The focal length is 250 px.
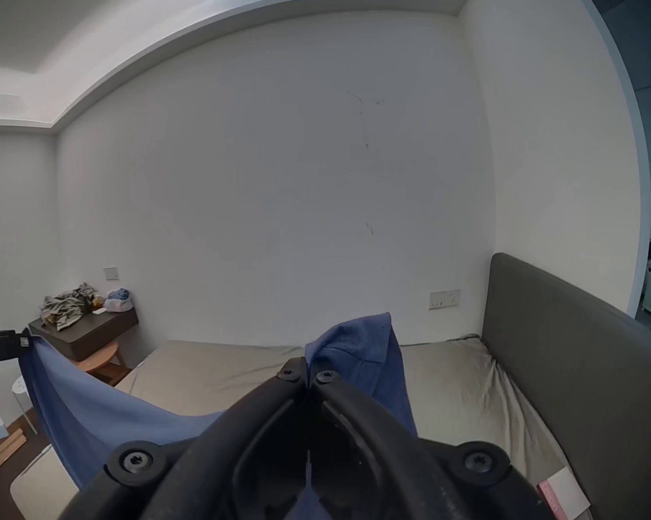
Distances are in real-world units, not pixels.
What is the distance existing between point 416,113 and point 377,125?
0.210 m

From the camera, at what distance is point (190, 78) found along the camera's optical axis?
3.410ft

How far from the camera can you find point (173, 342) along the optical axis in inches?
55.09

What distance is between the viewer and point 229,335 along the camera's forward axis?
138.3 centimetres

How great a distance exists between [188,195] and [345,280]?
3.194 feet

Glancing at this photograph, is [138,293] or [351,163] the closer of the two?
[351,163]

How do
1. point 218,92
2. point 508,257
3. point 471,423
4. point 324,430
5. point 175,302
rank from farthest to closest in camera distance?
point 175,302 → point 218,92 → point 508,257 → point 471,423 → point 324,430

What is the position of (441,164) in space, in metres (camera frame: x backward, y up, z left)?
(-1.068, 0.457, -0.571)

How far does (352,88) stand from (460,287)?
1.150 meters

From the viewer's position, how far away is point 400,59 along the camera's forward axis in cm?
95.3

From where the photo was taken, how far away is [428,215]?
1.132m

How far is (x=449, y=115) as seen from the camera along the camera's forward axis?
3.291ft

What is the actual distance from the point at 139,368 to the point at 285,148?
1500 mm

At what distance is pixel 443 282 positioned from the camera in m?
1.201

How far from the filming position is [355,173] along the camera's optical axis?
3.660 feet

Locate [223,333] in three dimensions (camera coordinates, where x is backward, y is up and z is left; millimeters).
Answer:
(-1384, -452, 620)

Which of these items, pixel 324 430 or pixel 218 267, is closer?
pixel 324 430

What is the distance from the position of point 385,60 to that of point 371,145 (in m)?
0.484

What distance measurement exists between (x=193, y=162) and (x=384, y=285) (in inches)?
47.79

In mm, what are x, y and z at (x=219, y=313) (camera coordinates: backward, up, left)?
(-1353, -321, 625)

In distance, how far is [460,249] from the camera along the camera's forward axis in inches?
45.43

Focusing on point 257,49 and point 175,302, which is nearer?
point 257,49

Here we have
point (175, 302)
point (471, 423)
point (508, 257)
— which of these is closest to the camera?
point (471, 423)
